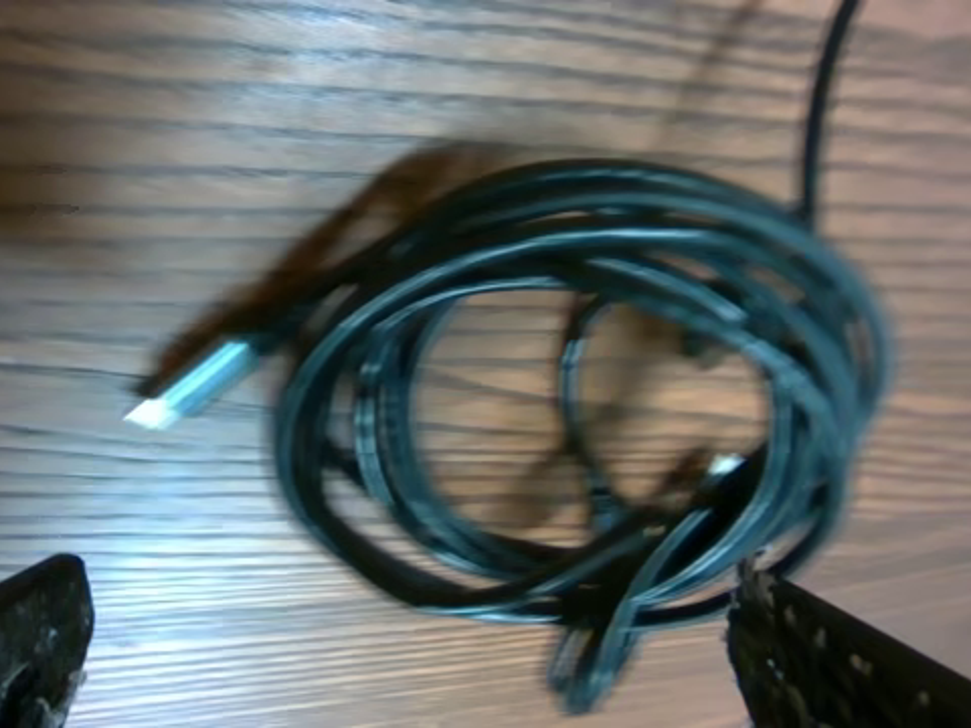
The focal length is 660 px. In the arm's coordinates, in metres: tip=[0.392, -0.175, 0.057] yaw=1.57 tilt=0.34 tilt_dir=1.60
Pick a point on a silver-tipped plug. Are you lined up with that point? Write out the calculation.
Silver-tipped plug: at (225, 362)
Going straight down, the gripper lands at: (329, 413)
Offset right in the picture ≈ -0.021 m
Offset up in the picture ≈ 0.012 m
Picture right, in the arm's axes = (cos(yaw), sin(yaw)) = (cos(1.57), sin(1.57)) = (0.001, 1.000)
Picture up, in the arm's axes = (-sin(yaw), cos(yaw)) = (-1.000, 0.001)
Move = offset right * picture right + offset up * picture up = -0.021 * (0.001, 1.000) + 0.012 * (-1.000, 0.001) = (-0.012, -0.021) m
Goal = tip + move = (0.392, -0.175) + (-0.012, -0.021) = (0.380, -0.196) m
Distance to move = sqrt((-0.012)^2 + (-0.021)^2) = 0.024 m
Lined up (within 0.02 m)? 0.024 >= 0.02, so no
